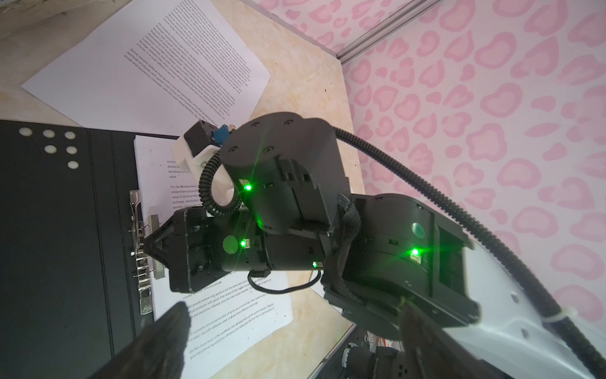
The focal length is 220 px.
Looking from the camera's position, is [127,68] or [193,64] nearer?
[127,68]

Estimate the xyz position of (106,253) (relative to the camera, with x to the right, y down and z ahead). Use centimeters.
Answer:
(-21.3, 6.4, 22.6)

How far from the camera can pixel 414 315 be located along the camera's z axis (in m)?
0.09

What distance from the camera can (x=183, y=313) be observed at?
86mm

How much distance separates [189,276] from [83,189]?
0.16 m

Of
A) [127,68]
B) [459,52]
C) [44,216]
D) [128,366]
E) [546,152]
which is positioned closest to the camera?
[128,366]

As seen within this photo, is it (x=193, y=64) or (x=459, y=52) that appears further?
(x=459, y=52)

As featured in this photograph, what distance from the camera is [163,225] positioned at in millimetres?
218

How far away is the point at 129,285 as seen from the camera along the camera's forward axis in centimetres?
23.6

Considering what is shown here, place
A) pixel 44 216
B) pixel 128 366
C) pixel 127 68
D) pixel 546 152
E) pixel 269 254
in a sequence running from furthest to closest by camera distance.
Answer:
pixel 546 152 > pixel 127 68 > pixel 44 216 > pixel 269 254 > pixel 128 366

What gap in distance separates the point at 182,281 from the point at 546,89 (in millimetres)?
760

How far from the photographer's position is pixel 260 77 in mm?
442

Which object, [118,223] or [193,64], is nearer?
[118,223]

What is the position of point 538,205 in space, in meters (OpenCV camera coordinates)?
(0.544, 0.035, 0.534)

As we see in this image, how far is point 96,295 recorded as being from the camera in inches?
8.50

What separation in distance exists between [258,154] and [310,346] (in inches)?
17.46

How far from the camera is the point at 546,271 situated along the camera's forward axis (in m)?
0.54

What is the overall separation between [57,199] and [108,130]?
8.4 centimetres

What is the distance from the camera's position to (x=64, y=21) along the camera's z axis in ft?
0.75

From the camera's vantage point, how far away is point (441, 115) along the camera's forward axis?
2.053ft

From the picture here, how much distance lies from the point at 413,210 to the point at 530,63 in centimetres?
62.0

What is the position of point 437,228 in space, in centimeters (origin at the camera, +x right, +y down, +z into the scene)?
(9.2, 2.5, 15.5)

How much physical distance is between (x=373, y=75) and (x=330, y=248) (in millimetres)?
729
